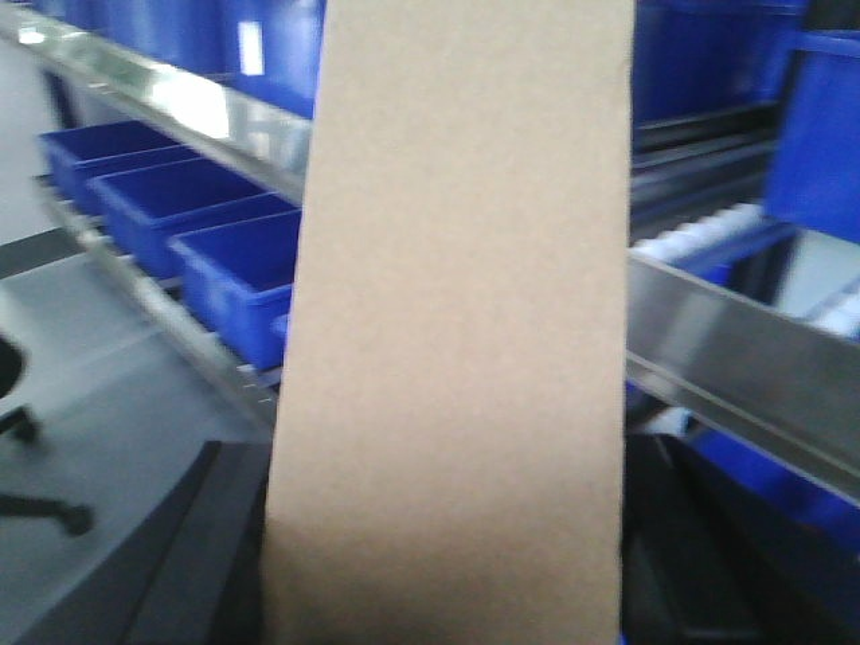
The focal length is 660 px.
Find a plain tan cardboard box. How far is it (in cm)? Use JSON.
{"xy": [457, 309], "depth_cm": 9.2}
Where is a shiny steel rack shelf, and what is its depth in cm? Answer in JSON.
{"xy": [753, 356], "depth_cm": 45.4}
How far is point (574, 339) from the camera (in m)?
0.091
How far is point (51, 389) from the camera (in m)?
1.738
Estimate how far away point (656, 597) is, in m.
0.076
